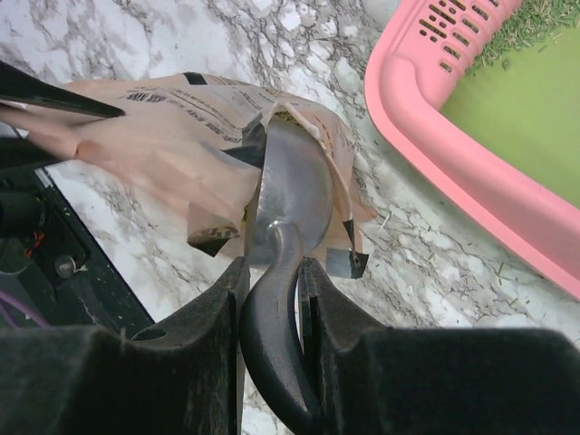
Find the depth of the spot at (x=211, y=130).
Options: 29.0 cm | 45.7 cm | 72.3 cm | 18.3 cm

18.3 cm

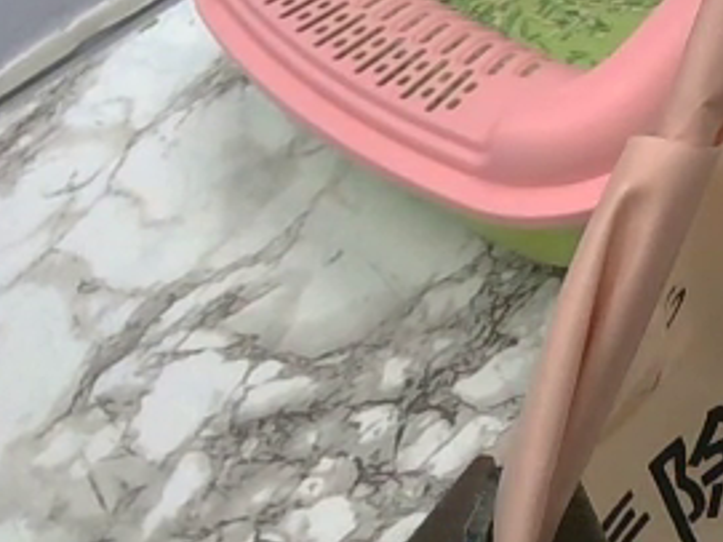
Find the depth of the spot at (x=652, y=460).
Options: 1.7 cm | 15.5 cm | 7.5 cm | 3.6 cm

15.5 cm

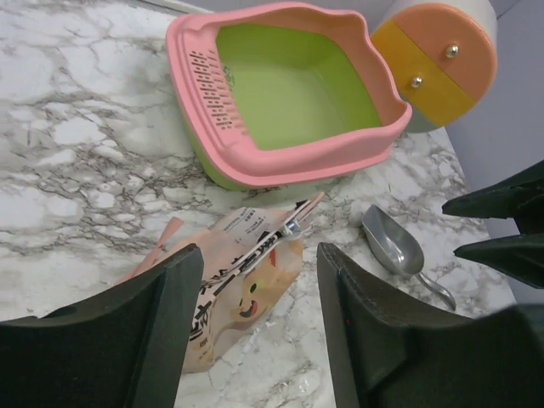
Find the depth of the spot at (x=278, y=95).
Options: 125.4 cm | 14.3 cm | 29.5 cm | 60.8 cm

60.8 cm

